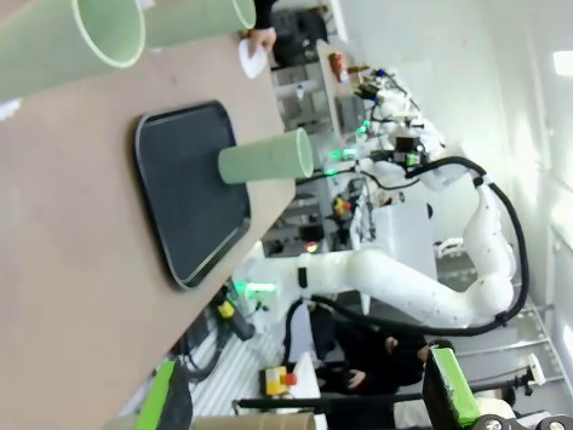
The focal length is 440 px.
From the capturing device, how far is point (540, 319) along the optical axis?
13.532ft

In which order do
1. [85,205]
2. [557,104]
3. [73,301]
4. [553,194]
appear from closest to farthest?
[73,301] < [85,205] < [557,104] < [553,194]

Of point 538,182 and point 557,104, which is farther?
point 538,182

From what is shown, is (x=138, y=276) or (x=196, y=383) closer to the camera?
(x=138, y=276)

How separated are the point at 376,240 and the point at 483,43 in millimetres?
3543

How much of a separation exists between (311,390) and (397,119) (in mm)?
1642

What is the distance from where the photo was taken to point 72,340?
1.328 feet

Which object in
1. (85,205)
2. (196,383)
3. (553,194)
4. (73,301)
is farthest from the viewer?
(553,194)

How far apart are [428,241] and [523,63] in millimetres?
2640

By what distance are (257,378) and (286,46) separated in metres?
2.820

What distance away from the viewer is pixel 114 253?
0.495m

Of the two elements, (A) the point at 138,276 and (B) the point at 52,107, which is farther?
(A) the point at 138,276

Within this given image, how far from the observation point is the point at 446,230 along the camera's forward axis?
4948 millimetres

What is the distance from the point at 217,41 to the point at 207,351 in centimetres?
67.9

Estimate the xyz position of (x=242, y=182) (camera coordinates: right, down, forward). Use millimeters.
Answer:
(-81, -61, 823)

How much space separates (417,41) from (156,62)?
16.363ft

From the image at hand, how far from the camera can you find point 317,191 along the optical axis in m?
2.538

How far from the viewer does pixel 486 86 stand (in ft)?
15.934

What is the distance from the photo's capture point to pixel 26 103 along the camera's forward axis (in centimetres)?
38.2

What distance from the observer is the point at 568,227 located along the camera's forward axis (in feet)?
11.343

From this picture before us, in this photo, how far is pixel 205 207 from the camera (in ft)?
2.419

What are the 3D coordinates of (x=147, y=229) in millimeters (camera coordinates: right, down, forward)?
(-185, 19, 569)

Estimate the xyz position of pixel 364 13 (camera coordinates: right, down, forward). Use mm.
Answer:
(951, -2433, 4928)
